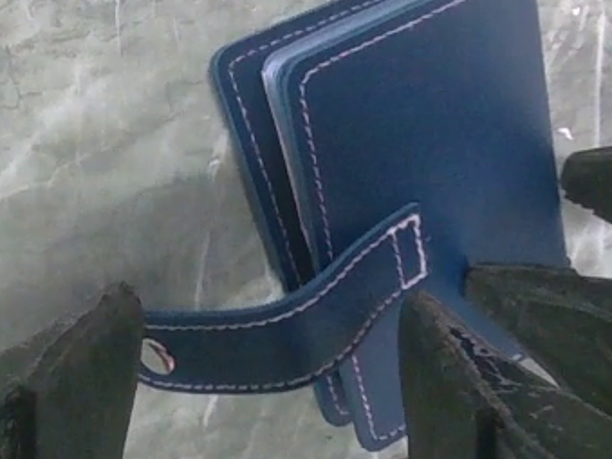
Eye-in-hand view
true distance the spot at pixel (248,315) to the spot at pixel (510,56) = 8.1 cm
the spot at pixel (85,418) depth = 11.1 cm
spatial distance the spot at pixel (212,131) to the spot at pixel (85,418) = 7.6 cm
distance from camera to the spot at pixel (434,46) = 15.7 cm
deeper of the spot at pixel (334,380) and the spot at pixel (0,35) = the spot at pixel (334,380)
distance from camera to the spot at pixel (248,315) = 15.4 cm
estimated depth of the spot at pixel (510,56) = 17.3 cm
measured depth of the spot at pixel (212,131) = 16.9 cm
